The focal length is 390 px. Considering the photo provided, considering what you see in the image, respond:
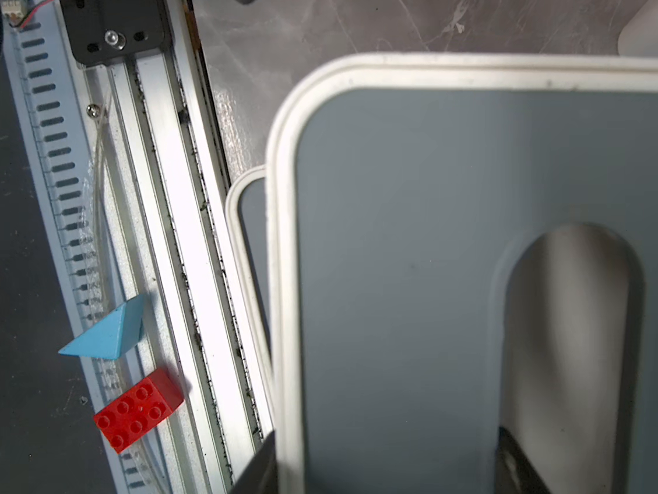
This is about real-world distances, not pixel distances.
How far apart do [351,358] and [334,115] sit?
0.147ft

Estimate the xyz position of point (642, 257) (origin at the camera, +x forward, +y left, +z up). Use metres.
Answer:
(0.073, -0.065, -0.002)

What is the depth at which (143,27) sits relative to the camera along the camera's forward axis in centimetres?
30.9

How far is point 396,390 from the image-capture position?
0.267 feet

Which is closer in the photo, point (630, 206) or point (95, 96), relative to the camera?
point (630, 206)

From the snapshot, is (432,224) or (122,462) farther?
(122,462)

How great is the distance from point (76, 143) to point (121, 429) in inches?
7.95

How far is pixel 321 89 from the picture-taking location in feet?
0.24

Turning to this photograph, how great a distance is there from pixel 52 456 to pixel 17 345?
86mm

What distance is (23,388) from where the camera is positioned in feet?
1.15

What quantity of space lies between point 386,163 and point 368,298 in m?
0.03

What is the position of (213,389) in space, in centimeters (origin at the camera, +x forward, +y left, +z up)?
(33.9, 8.9, -10.6)

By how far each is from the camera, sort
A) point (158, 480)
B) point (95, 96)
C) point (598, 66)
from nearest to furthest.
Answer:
point (598, 66), point (95, 96), point (158, 480)

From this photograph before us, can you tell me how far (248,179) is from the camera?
0.636ft

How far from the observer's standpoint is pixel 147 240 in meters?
0.33

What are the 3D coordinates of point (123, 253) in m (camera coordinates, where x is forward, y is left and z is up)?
(0.333, 0.155, -0.004)

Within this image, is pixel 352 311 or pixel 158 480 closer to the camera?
pixel 352 311

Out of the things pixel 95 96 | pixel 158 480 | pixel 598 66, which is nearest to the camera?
pixel 598 66

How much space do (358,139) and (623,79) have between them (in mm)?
53

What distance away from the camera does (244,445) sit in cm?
33.7

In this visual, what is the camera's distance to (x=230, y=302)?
33.4 cm

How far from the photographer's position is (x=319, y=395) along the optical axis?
0.08 metres

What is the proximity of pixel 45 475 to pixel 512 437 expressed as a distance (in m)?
0.40
